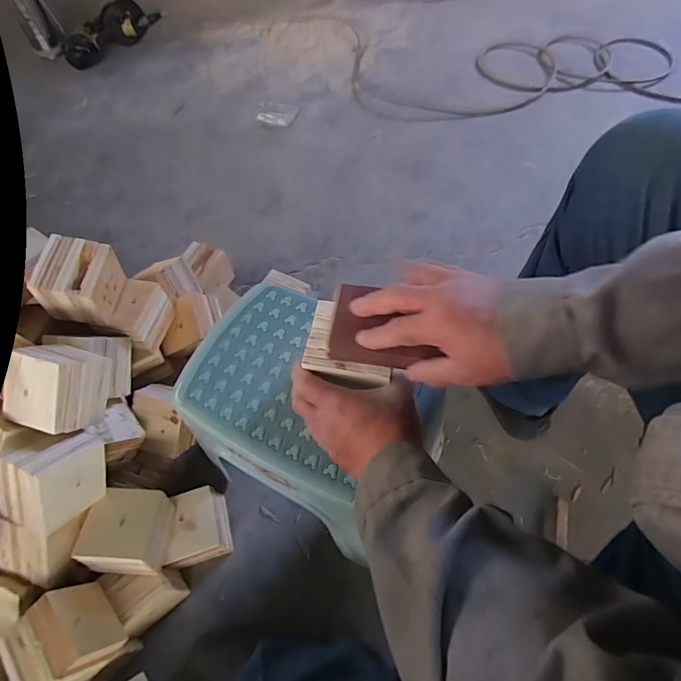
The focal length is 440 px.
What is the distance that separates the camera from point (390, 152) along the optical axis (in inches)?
48.55

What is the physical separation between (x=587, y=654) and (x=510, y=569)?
75 mm

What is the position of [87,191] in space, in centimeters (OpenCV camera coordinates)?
(-69.4, -40.8, 122.0)

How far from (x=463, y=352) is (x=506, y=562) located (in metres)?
0.151

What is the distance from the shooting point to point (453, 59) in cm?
146.0

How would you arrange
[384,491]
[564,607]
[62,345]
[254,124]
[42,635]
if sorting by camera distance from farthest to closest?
[254,124] → [62,345] → [42,635] → [384,491] → [564,607]

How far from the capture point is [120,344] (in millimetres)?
695

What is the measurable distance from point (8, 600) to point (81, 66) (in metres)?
1.653

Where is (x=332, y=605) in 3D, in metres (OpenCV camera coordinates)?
(-0.012, 0.410, 0.687)

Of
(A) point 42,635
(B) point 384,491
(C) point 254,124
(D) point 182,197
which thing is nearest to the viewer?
(B) point 384,491

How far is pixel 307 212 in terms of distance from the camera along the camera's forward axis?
3.730ft

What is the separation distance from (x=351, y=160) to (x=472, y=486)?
0.895 meters

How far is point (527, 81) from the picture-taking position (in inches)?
54.26

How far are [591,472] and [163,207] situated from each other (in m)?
1.150

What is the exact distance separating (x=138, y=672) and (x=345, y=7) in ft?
6.717

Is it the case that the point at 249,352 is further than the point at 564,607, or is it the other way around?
the point at 249,352

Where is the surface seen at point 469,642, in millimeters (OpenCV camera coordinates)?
(68, 159, 234)

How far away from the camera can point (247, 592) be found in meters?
0.716

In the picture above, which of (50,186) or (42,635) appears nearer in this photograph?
(42,635)

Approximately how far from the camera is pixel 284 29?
161.3 cm

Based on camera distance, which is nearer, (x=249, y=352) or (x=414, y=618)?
(x=414, y=618)

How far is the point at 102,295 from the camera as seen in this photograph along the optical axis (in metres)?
0.666

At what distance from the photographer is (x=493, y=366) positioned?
0.350 meters
